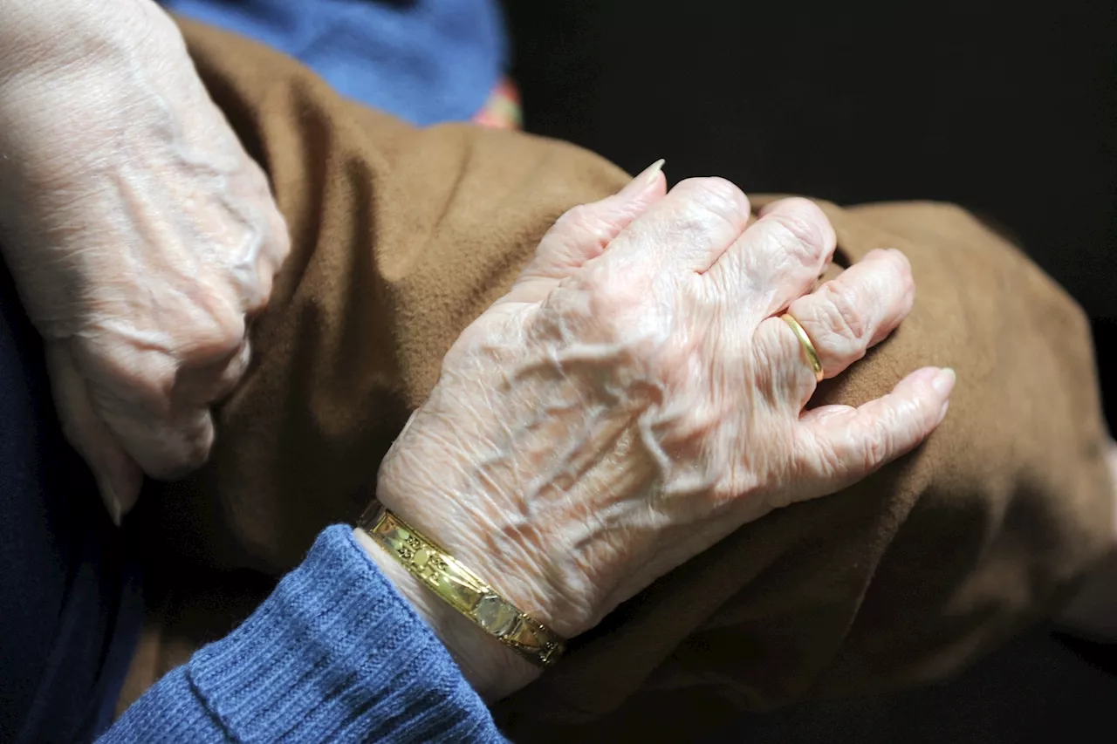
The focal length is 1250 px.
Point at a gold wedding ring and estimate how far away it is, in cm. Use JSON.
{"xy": [805, 345], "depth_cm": 32.0}
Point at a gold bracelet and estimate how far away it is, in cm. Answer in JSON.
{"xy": [462, 588], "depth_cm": 32.3}
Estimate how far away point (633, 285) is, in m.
0.325
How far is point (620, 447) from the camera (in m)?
0.326
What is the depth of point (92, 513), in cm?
36.6
